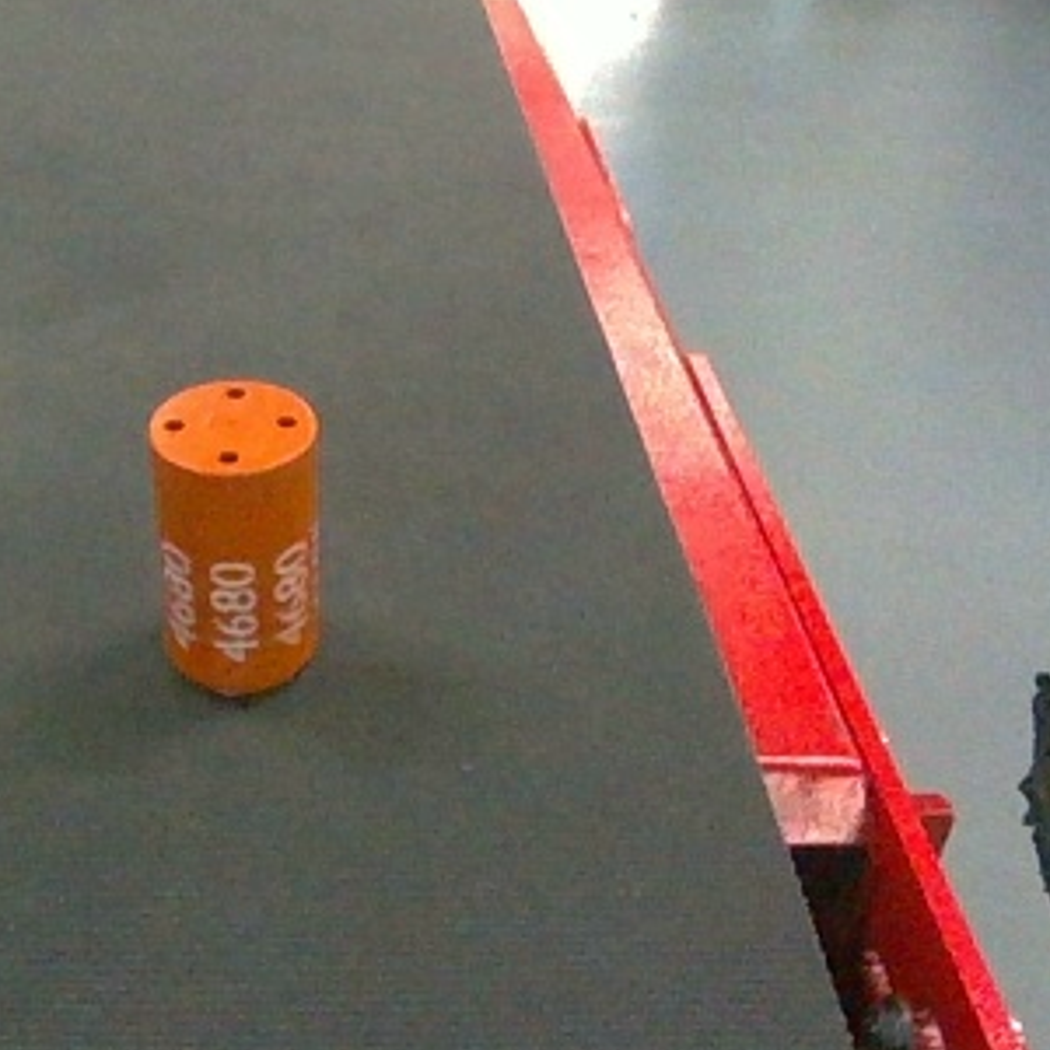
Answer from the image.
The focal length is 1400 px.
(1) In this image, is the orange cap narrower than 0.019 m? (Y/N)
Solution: N
